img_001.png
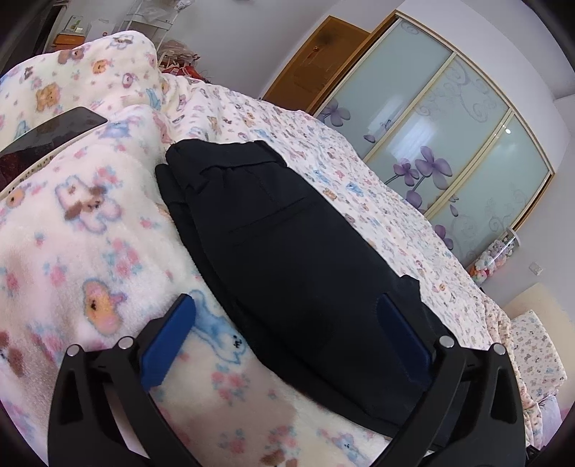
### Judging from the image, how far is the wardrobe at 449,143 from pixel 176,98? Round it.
Best guess: 2.27 m.

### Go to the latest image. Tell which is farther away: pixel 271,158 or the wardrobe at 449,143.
That would be the wardrobe at 449,143.

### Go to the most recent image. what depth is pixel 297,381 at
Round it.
Pixel 297,381 sits about 0.11 m away.

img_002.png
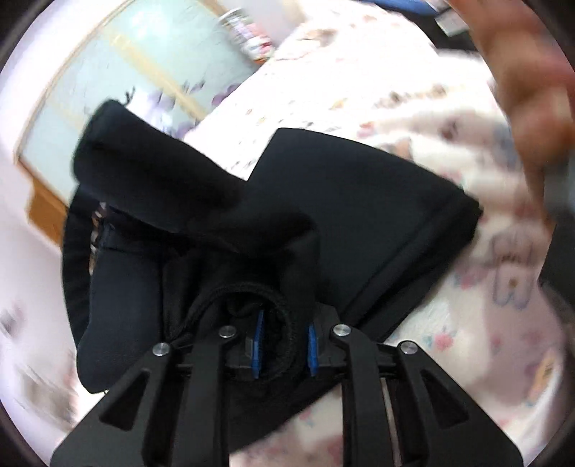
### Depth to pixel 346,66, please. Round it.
0.31 m or so.

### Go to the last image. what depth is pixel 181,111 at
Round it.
Pixel 181,111 sits about 1.63 m away.

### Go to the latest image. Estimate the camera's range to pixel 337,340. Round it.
0.07 m from the camera.

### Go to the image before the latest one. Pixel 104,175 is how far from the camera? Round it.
Depth: 0.09 m.

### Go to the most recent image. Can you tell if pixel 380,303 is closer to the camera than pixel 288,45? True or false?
True

